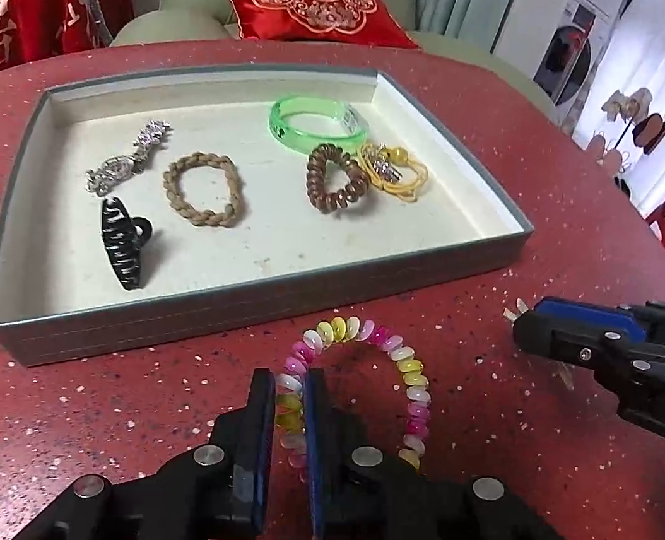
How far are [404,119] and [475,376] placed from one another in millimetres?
224

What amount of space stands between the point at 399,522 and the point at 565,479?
0.556 ft

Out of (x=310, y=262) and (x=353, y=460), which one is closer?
(x=353, y=460)

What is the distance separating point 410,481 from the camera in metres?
0.068

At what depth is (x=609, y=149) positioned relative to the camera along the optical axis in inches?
69.14

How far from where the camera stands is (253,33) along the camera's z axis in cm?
68.2

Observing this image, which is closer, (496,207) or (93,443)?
(93,443)

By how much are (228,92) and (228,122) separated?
3.5cm

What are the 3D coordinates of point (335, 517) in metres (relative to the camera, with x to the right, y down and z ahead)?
(0.002, 0.046, 0.062)

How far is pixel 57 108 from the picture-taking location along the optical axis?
22.2 cm

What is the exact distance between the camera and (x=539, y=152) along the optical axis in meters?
0.402

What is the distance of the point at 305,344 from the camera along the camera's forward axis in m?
0.142

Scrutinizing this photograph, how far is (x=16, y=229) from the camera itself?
0.148m

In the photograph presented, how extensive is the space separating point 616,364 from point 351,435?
0.100 metres

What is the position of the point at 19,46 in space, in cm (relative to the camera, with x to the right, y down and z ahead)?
(-55.7, -42.3, 45.1)

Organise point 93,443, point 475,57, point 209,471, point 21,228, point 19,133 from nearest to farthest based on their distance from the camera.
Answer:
1. point 209,471
2. point 93,443
3. point 21,228
4. point 19,133
5. point 475,57

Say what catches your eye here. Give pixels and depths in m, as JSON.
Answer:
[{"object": "grey tray", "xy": [261, 313], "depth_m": 0.167}]

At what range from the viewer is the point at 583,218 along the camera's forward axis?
1.097 ft
